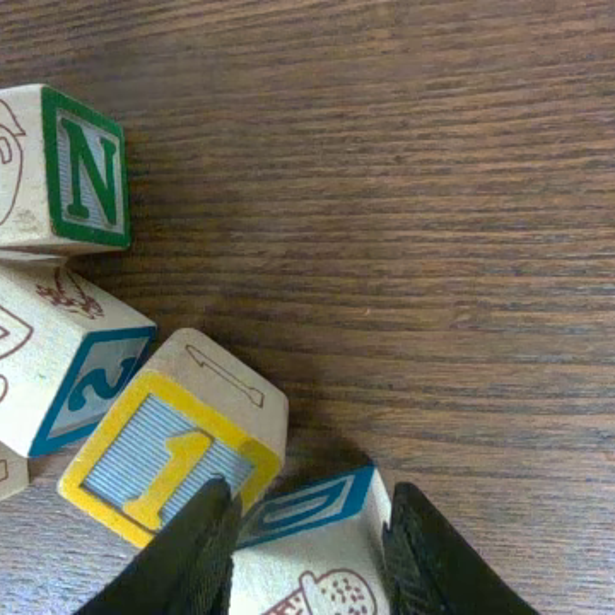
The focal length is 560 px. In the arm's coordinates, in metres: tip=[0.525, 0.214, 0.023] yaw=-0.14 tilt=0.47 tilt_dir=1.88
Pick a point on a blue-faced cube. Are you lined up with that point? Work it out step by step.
Blue-faced cube: at (310, 556)
Spot straight below the gripper: (316, 493)
Gap right in the image ≈ 0.001 m
Gap up in the image ≈ -0.007 m
Image right, in the arm's axes = (cos(yaw), sin(yaw)) = (cos(-0.14), sin(-0.14)) = (0.990, -0.140)
Image up, in the arm's axes = (-sin(yaw), cos(yaw)) = (0.140, 0.990)
Move = gap right × image right + gap up × image up = 0.001 × (0.990, -0.140) + (-0.007) × (0.140, 0.990) = (0.000, -0.007) m
Target = tip + move = (0.525, 0.214) + (0.000, -0.007) = (0.525, 0.207) m
Distance to move = √(0.000² + (-0.007)²) = 0.007 m
Lined up (within 0.02 m)? 0.007 < 0.02, so yes
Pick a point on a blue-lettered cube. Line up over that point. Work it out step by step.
Blue-lettered cube: at (36, 344)
Spot straight below the gripper: (316, 493)
Gap right in the image ≈ -0.053 m
Gap up in the image ≈ 0.027 m
Image right, in the arm's axes = (cos(yaw), sin(yaw)) = (cos(-0.14), sin(-0.14)) = (0.990, -0.140)
Image up, in the arm's axes = (-sin(yaw), cos(yaw)) = (0.140, 0.990)
Move = gap right × image right + gap up × image up = -0.053 × (0.990, -0.140) + 0.027 × (0.140, 0.990) = (-0.049, 0.034) m
Target = tip + move = (0.525, 0.214) + (-0.049, 0.034) = (0.476, 0.248) m
Distance to move = √((-0.049)² + 0.034²) = 0.060 m
Already lined up (within 0.02 m)? 0.060 ≥ 0.02, so no
